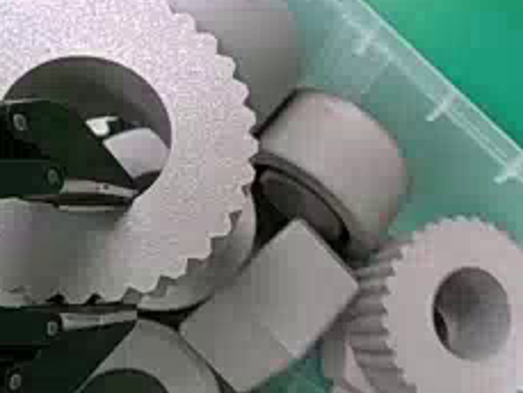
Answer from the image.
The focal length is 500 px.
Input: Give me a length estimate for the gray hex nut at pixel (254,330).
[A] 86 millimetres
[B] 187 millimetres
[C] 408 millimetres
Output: A
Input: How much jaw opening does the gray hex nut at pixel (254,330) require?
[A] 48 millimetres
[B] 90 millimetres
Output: A
